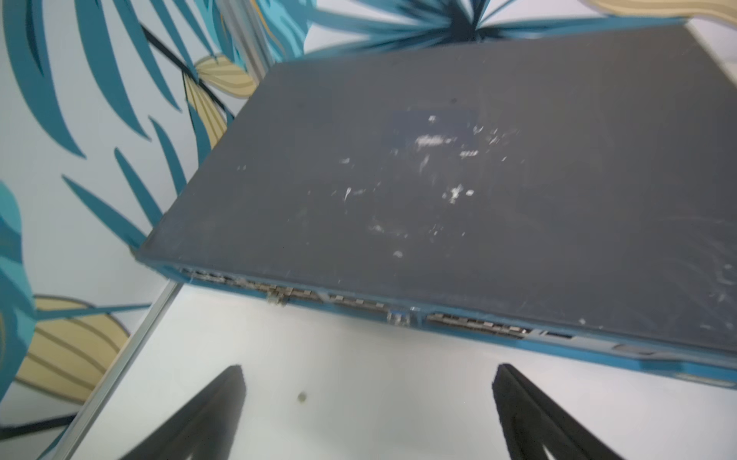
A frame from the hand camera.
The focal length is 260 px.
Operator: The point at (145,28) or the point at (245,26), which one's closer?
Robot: The point at (145,28)
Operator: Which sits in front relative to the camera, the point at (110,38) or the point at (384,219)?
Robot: The point at (384,219)
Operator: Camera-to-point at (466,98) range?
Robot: About 9.2in
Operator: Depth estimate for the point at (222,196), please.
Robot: About 8.8in
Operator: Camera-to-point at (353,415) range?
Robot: About 6.3in
